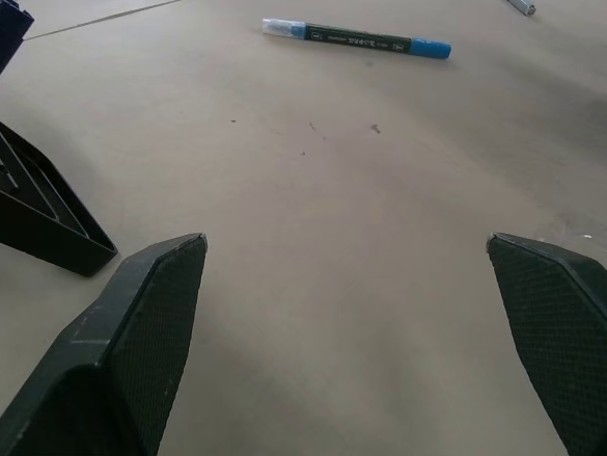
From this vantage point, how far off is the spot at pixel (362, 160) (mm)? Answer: 201 millimetres
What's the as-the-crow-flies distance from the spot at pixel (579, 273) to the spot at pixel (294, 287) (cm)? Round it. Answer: 10 centimetres
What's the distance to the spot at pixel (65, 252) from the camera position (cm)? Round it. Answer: 14 centimetres
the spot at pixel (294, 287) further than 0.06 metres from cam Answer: yes
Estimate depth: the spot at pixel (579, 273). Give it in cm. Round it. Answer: 7 centimetres
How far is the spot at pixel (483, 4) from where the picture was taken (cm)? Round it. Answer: 36 centimetres
